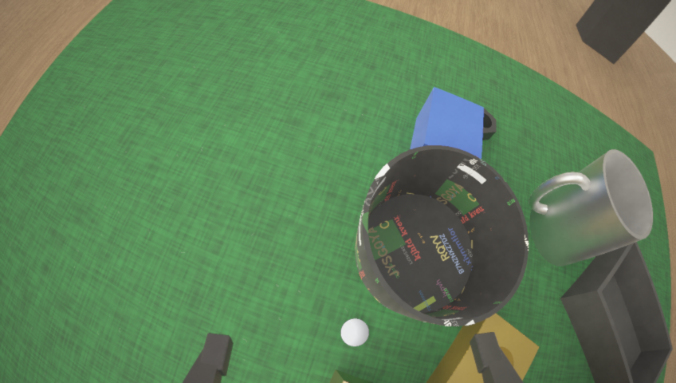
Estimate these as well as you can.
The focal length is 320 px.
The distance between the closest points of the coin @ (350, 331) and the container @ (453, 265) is 0.8 inches.
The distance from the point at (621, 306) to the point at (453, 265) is 10.3 inches.
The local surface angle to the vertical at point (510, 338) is 90°.
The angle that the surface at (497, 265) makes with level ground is 83°.
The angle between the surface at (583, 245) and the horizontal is 89°.
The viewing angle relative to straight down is 24°.
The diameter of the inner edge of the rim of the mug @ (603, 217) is 3.1 inches.
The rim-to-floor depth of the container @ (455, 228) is 2.7 inches.
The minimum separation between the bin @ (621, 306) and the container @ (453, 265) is 4.4 inches.
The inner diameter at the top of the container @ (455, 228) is 4.7 inches.
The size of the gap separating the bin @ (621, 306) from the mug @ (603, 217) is 0.8 inches.
